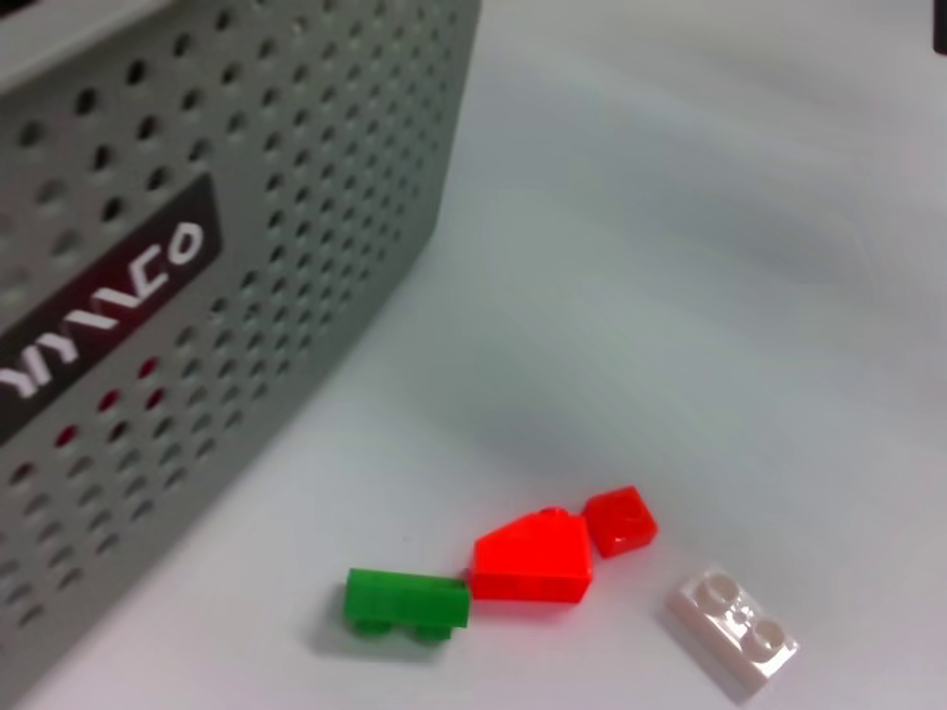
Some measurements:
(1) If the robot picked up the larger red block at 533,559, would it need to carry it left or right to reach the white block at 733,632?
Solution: Right
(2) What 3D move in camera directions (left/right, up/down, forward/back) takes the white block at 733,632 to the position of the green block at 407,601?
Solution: Left by 3.3 inches, up by 0.4 inches, back by 0.5 inches
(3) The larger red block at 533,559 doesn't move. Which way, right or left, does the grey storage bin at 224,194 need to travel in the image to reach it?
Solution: Right
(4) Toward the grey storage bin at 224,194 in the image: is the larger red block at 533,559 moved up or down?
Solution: Up
